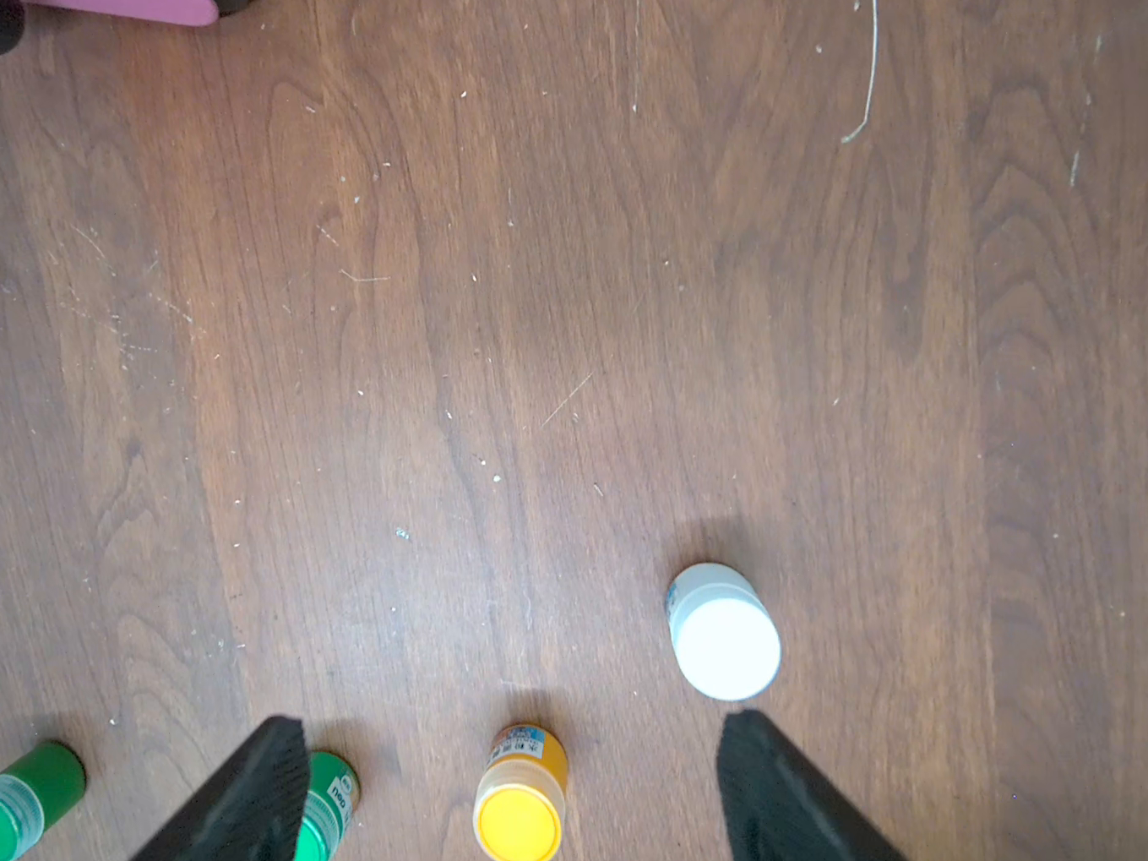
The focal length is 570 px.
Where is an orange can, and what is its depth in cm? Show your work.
Location: (519, 824)
Edges: (476, 792), (565, 802)
Apparent span = sqrt((565 - 476)^2 + (802 - 792)^2) = 90 px
True span: about 3.3 cm
Depth = focal length * true span / apparent span = 570 * 3.3 / 90 = 20.9 cm
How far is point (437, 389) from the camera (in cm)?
22.6
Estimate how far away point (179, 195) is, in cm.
23.4
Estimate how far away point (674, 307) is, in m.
0.207
